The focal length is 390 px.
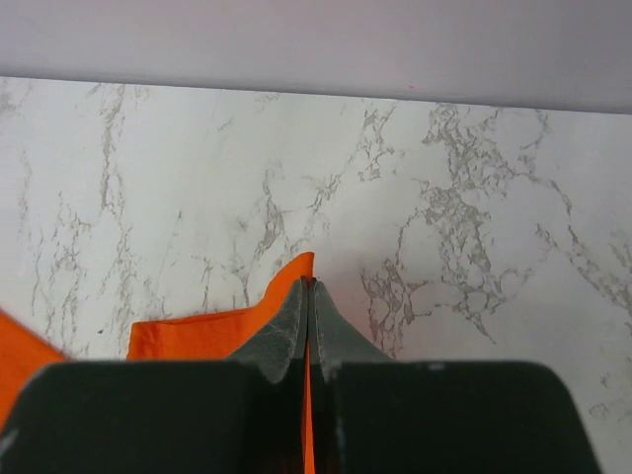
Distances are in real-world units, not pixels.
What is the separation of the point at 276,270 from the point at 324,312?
4.32 inches

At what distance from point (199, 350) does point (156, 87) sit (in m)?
0.200

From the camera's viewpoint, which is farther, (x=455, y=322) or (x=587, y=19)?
(x=455, y=322)

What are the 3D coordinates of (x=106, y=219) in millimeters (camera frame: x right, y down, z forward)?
(-153, -13, 281)

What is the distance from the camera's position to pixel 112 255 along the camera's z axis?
0.889 feet

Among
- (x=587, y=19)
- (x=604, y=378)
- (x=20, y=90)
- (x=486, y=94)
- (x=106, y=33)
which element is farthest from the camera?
(x=20, y=90)

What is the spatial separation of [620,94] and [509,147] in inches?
1.78

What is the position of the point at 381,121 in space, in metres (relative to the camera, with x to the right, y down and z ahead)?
(0.037, -0.064, 0.212)

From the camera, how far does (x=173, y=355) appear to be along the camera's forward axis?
0.741 feet

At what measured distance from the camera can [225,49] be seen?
8.62 inches

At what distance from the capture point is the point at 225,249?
0.234 m

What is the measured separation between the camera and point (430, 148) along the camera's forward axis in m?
0.198

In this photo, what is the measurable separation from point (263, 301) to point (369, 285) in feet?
0.198

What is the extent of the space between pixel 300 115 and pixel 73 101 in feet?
0.741

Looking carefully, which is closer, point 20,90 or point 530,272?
point 530,272

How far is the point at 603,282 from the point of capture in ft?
0.517

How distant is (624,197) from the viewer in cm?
16.1

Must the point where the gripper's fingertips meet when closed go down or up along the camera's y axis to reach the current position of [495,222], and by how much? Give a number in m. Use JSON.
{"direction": "up", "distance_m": 0.028}

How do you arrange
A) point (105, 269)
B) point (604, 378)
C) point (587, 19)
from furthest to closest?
point (105, 269) > point (604, 378) > point (587, 19)

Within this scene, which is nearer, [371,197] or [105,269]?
[371,197]

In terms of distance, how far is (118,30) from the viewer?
0.234 metres

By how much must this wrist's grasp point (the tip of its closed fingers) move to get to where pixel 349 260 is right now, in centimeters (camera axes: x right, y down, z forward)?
(2.0, -0.9, 5.3)

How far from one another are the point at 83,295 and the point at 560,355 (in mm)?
291

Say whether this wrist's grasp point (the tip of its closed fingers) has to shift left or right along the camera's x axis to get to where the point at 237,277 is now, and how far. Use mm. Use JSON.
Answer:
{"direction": "left", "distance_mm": 43}

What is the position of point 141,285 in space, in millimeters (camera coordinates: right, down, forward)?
(-114, 32, 254)

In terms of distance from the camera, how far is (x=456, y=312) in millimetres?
177

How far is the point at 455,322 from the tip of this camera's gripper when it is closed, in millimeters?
74
